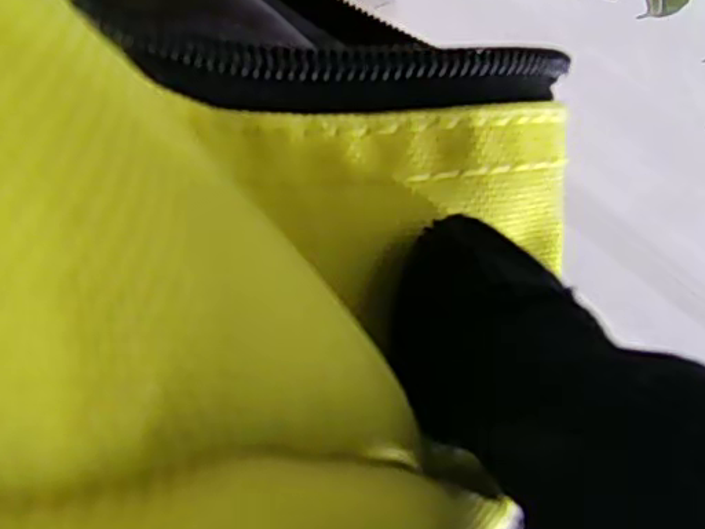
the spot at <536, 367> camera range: 0.08 m.
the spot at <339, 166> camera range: 0.10 m.
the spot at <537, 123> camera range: 0.11 m.
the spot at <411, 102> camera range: 0.10 m.
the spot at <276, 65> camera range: 0.09 m.
